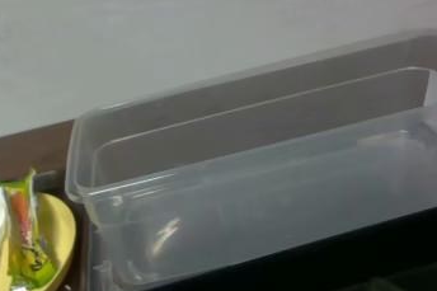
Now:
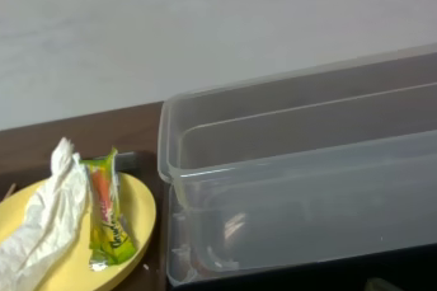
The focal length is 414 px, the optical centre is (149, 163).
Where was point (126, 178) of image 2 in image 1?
[46, 198]
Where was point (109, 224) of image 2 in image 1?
[30, 247]
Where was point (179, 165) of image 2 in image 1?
[93, 183]
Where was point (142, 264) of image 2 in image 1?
[64, 285]
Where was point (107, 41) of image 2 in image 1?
[23, 59]
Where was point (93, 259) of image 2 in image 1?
[13, 285]
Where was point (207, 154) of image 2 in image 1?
[125, 167]
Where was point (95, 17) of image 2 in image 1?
[9, 35]
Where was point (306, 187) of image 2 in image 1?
[212, 194]
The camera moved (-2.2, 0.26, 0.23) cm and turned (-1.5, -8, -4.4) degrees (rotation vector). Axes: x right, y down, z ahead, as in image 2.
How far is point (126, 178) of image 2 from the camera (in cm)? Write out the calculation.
Match in image 1: (46, 198)
Lens distortion: small
With the camera's turn undone = (46, 198) rotated by (1.5, 8, 4.4) degrees = (104, 181)
Parallax in x = 104 - 126 = -22 px
Pixels from centre = 104 - 149 = -45 px
Depth = (focal length · move right - pixels from centre · move ahead) / parallax = (414 · (-2.2) - (-45) · 0.23) / (-22) = (-910.8 - (-10.35)) / (-22) = -900.45 / (-22) = 40.9 cm
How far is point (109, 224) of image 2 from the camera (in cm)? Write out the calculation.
Match in image 1: (30, 247)
Lens distortion: small
With the camera's turn undone = (30, 247) rotated by (1.5, 8, 4.4) degrees = (85, 227)
Parallax in x = 85 - 109 = -24 px
Pixels from centre = 85 - 149 = -64 px
Depth = (focal length · move right - pixels from centre · move ahead) / parallax = (414 · (-2.2) - (-64) · 0.23) / (-24) = (-910.8 - (-14.72)) / (-24) = -896.08 / (-24) = 37.3 cm
